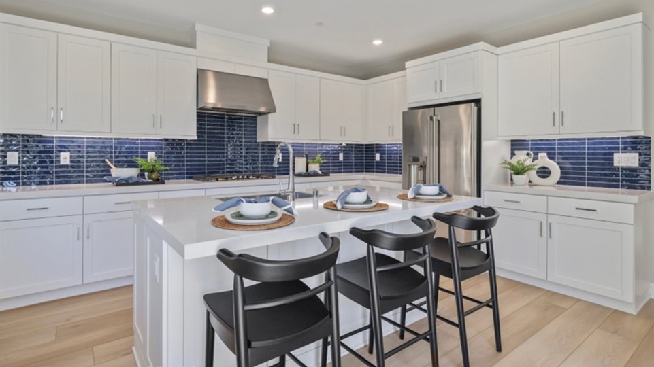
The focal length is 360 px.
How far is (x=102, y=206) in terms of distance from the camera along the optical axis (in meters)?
3.05

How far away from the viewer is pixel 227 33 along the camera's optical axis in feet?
13.1

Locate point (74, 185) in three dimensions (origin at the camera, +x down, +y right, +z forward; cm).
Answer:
(2, -229, 324)

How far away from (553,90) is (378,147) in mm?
2600

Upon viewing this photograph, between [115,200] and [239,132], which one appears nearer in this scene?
[115,200]

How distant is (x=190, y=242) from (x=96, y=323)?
74.3 inches

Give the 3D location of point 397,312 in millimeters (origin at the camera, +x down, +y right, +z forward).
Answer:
(878, 476, 2465)

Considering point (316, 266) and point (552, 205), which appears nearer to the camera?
point (316, 266)

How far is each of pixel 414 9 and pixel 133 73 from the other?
2.72m

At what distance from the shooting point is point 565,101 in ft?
10.8

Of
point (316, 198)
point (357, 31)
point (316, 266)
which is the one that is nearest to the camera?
point (316, 266)

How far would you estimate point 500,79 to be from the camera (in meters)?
3.76

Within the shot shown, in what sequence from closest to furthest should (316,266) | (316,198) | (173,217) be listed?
(316,266)
(173,217)
(316,198)

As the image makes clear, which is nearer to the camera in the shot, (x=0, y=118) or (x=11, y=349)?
(x=11, y=349)

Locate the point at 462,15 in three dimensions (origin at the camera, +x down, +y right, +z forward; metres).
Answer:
(-1.65, 1.33, 3.60)

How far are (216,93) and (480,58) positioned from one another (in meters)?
2.68

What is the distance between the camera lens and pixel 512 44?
3.68 m

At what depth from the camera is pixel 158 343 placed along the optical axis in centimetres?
158

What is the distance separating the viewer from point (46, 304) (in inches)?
112

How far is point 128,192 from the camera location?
3180mm

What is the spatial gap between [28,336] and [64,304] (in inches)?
22.0

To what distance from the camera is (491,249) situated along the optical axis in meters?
2.13

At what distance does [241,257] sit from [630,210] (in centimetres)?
297
